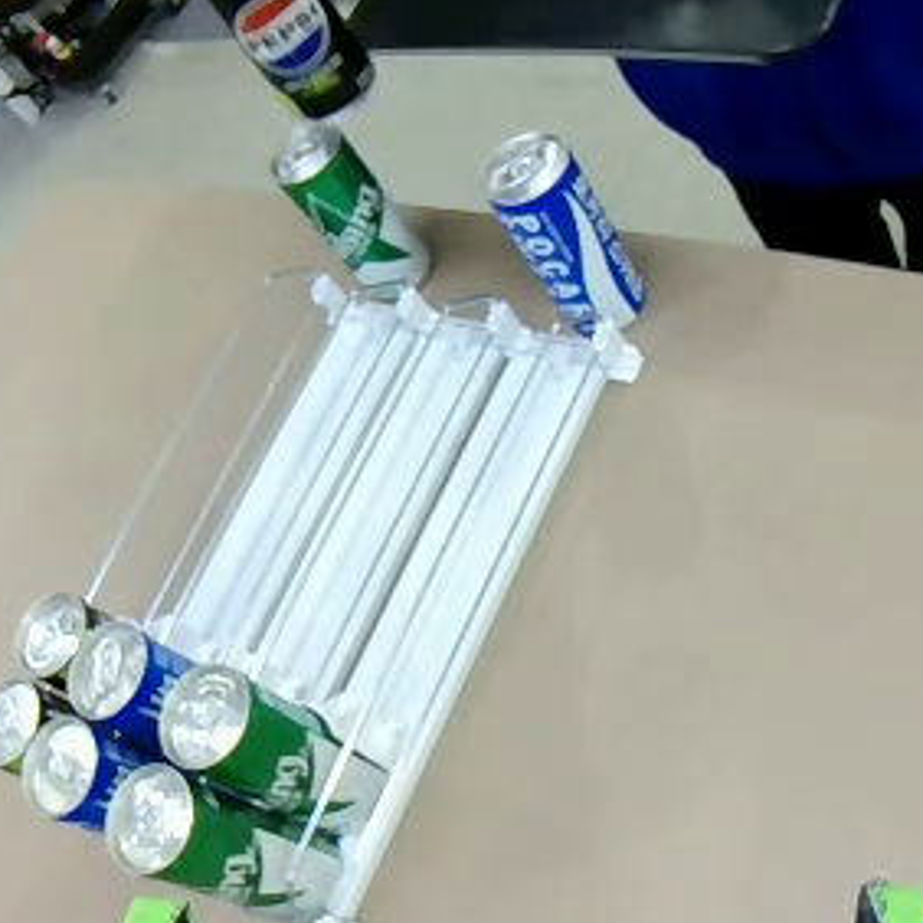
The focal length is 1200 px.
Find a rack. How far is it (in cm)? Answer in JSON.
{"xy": [325, 538], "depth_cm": 72.5}
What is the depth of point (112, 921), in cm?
67.8
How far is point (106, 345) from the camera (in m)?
0.918
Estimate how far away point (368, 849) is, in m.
0.619
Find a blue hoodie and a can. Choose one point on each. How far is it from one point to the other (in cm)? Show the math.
Blue hoodie: pixel (898, 96), depth ≈ 88.0 cm
Can: pixel (541, 194), depth ≈ 61.5 cm
Offset in the image plane ≈ 32.8 cm
Depth offset = 88.0 − 61.5 = 26.5 cm
Straight-line distance = √(offset in the image plane² + depth offset²) = √(32.8² + 26.5²) = 42.2 cm
